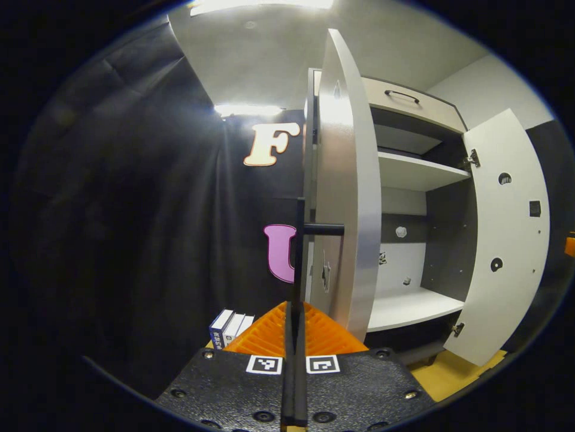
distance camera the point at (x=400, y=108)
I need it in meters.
0.311 m
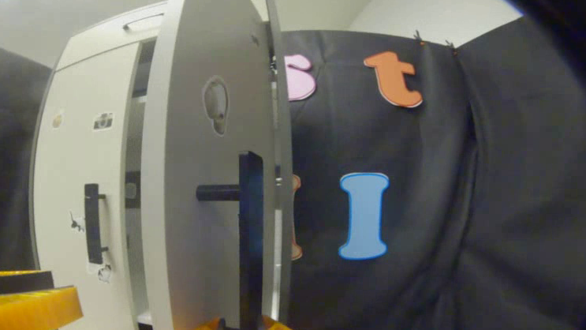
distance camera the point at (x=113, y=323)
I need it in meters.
0.282 m
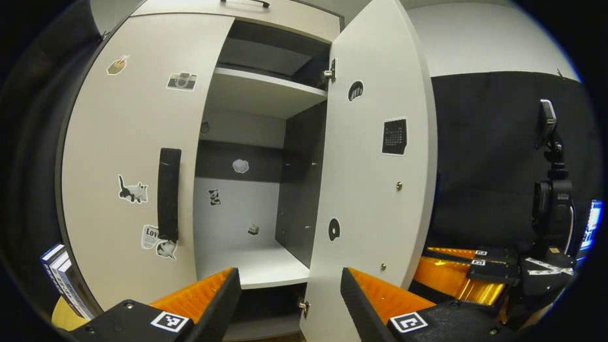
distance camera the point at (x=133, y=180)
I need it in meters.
0.235 m
